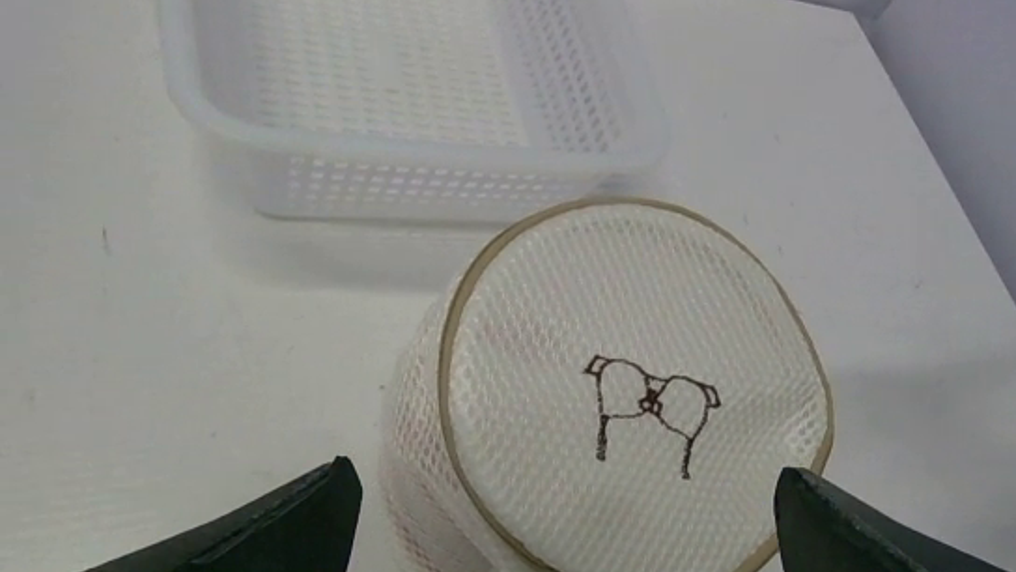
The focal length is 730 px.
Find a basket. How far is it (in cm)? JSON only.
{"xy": [380, 79], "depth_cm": 50.2}
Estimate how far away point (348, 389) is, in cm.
40.2
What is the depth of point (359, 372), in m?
0.41
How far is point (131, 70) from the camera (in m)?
0.43
